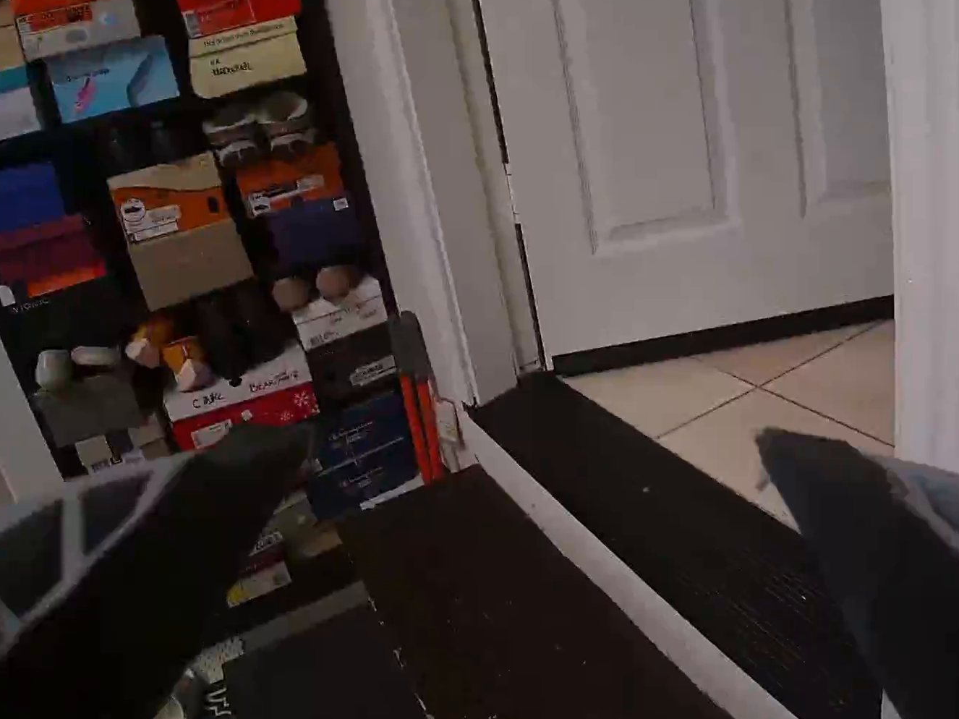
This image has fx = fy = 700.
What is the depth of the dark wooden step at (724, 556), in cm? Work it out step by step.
Actual size ≈ 14.8 cm
Edges: (677, 610), (763, 513)
Size in the image = sqrt((763 - 677)^2 + (610 - 513)^2) = 130 px
Distance = focal length * actual size / size in the image = 700 * 14.8 / 130 = 79.7 cm
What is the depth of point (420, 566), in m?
1.05
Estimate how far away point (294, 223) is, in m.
1.36
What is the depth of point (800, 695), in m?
0.59
